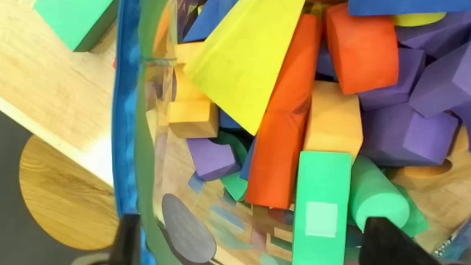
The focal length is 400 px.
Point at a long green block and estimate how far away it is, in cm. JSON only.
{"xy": [320, 220], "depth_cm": 30.3}
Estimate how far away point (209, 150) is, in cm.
36.5
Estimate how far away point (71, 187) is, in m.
0.97
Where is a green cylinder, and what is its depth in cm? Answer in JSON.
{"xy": [379, 198], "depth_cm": 29.0}
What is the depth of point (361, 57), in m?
0.29
